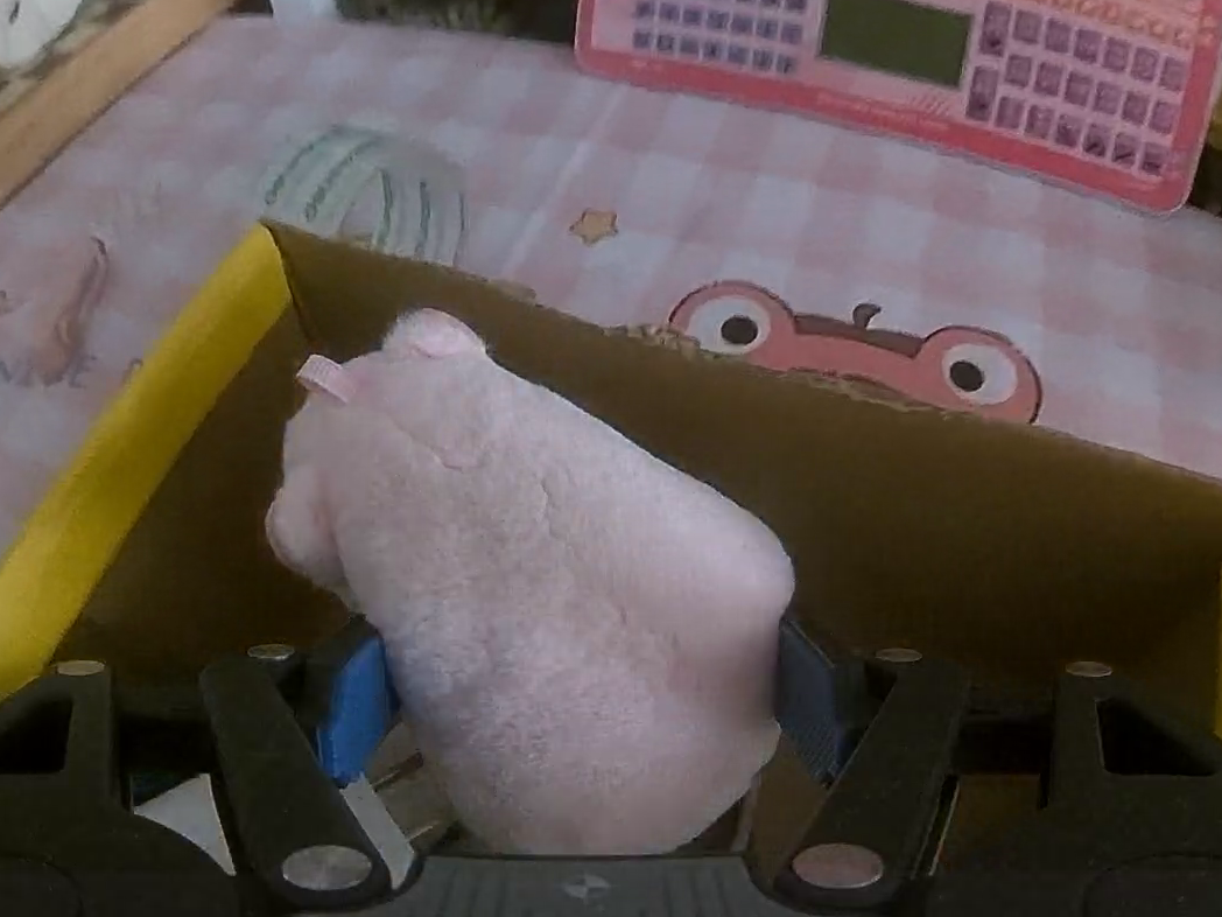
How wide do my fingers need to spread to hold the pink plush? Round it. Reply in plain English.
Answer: The physical width of the pink plush comes out to 5 cm.
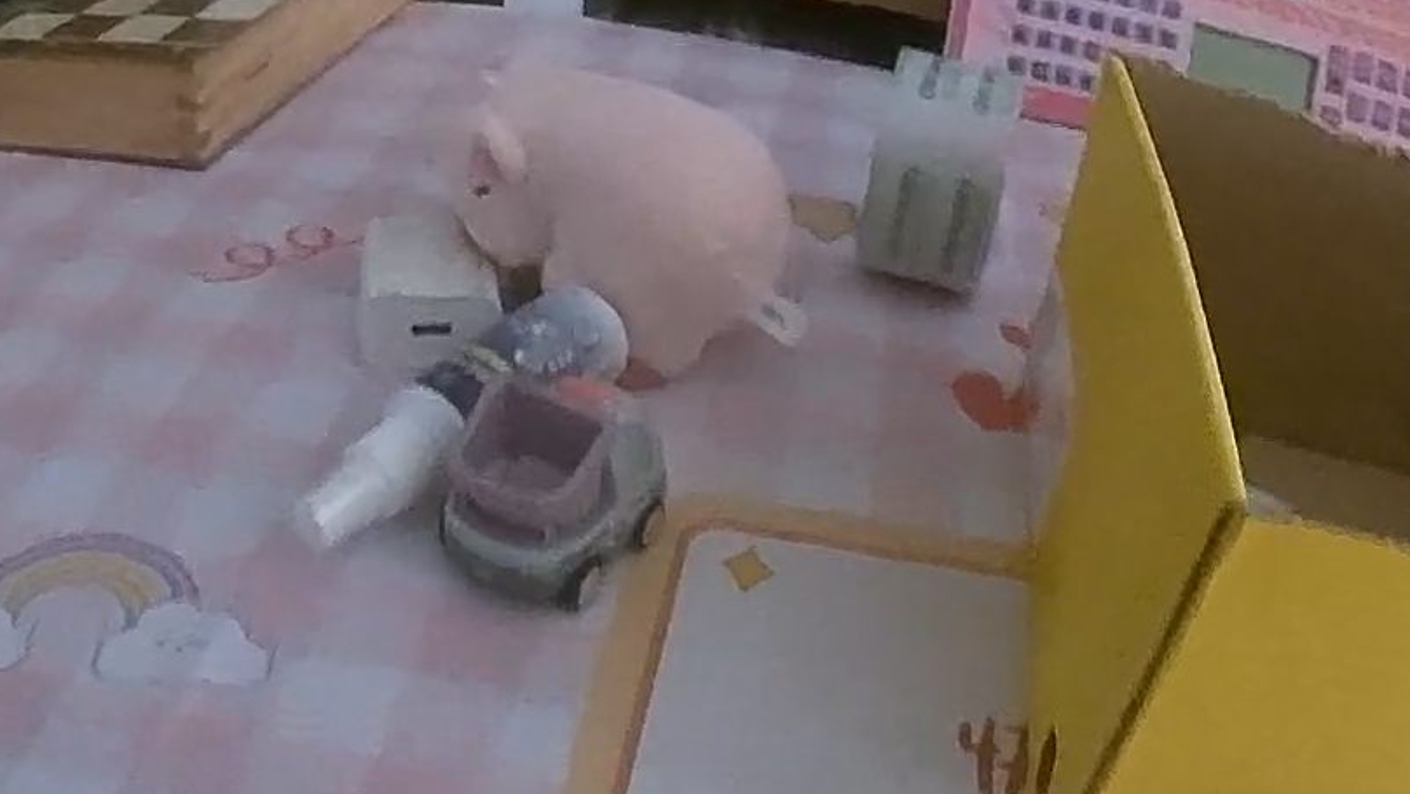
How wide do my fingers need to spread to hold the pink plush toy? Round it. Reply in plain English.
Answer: The physical width of the pink plush toy comes out to 7 cm.
